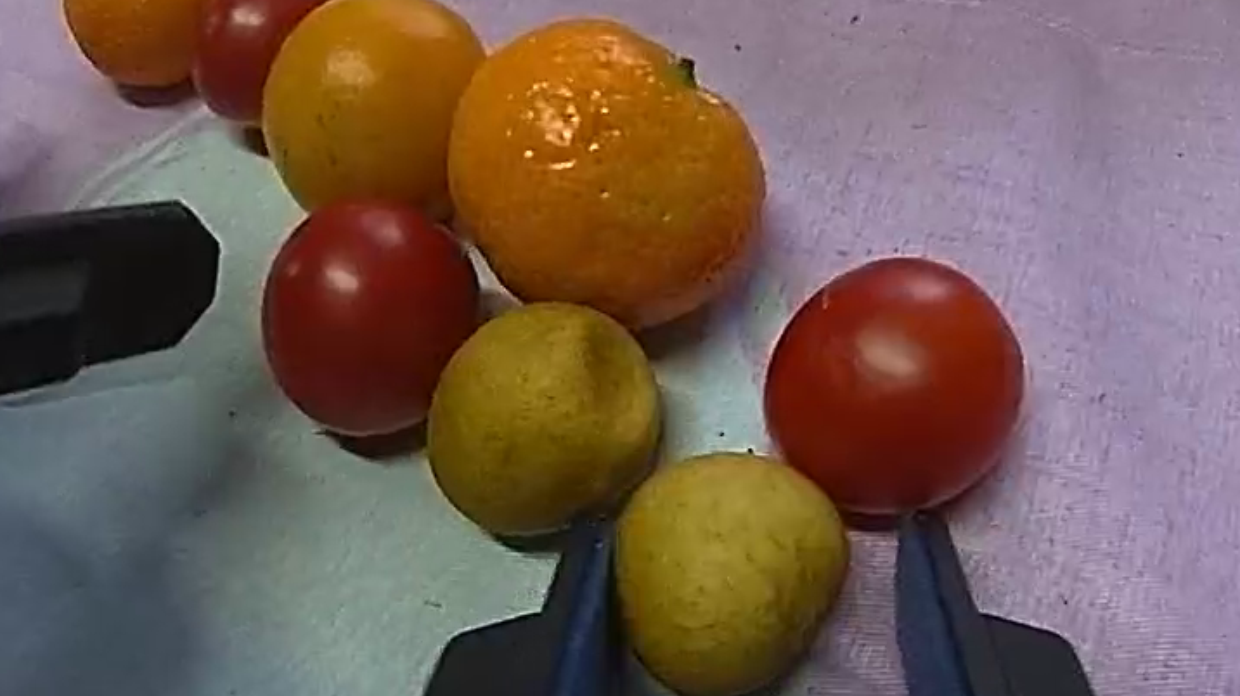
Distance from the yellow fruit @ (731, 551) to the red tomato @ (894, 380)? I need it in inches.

1.0

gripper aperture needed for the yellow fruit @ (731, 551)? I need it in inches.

1.0

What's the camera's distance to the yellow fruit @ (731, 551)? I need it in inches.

4.2

